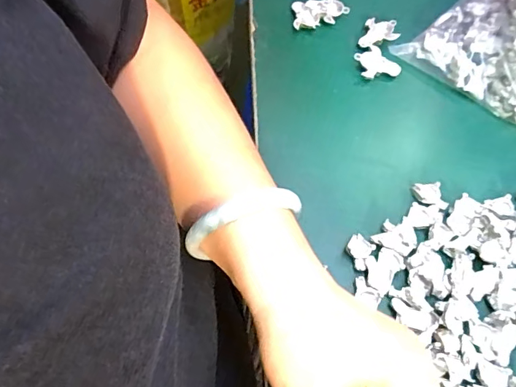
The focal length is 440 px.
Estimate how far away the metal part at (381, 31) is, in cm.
36.2
